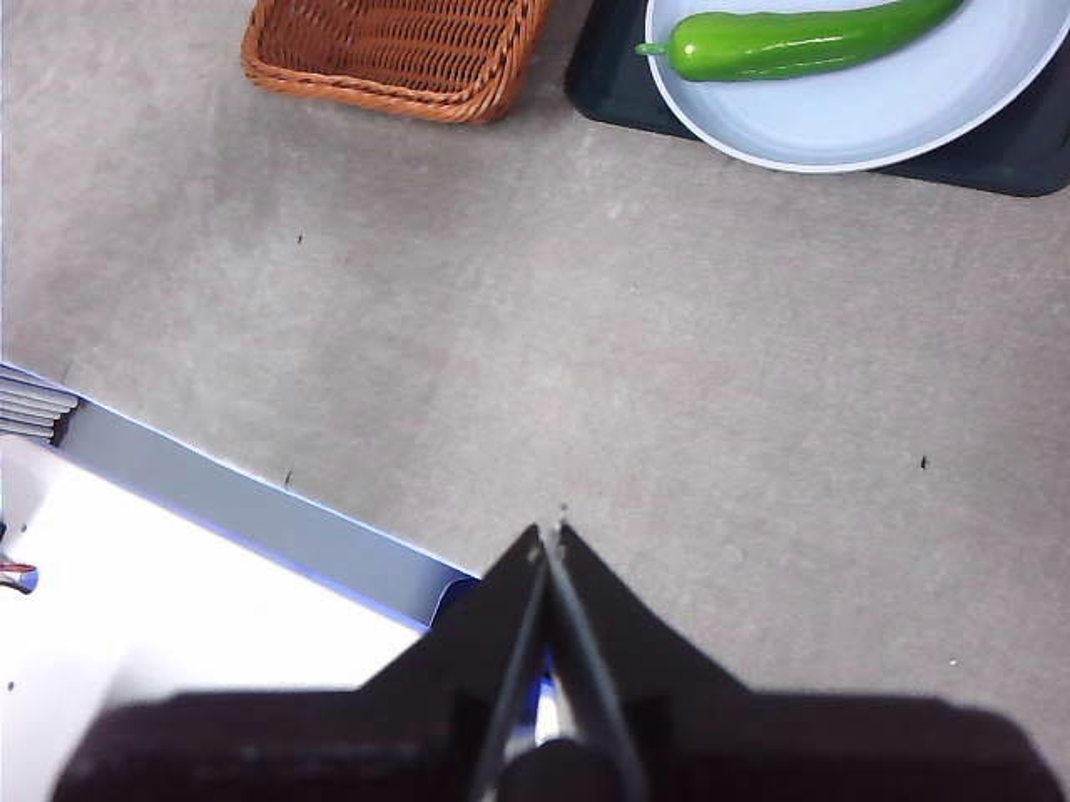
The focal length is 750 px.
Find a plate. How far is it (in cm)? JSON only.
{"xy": [870, 117], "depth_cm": 37.0}
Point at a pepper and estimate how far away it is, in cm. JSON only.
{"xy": [786, 40], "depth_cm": 36.3}
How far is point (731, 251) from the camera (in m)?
0.389
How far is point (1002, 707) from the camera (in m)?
0.306
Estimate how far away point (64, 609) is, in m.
0.498
